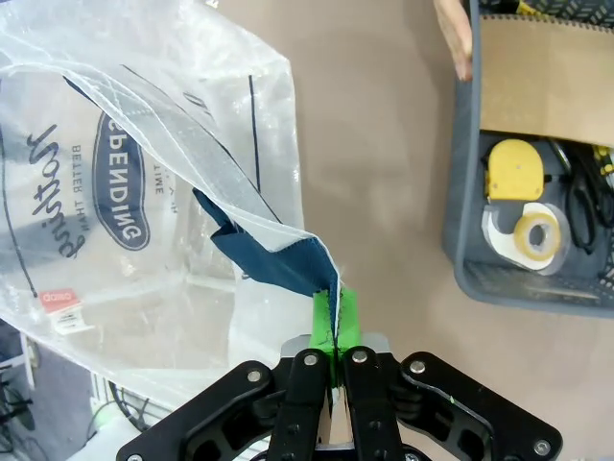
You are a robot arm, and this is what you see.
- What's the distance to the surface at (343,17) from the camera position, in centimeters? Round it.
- 35 centimeters
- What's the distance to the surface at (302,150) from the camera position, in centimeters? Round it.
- 37 centimeters
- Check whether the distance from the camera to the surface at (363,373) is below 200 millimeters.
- yes
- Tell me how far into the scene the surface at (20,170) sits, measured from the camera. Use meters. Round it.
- 0.20 meters
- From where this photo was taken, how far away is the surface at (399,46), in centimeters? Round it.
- 34 centimeters
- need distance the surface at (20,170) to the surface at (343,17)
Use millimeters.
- 368 millimeters
